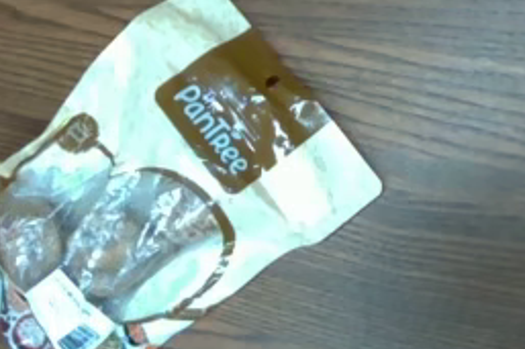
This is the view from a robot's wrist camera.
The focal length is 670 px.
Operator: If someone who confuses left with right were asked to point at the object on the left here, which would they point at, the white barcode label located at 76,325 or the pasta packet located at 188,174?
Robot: The pasta packet
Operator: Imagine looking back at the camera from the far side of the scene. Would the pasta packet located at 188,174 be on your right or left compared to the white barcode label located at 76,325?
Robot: Left
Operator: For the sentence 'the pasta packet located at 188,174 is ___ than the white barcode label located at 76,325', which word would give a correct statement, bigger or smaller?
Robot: Bigger
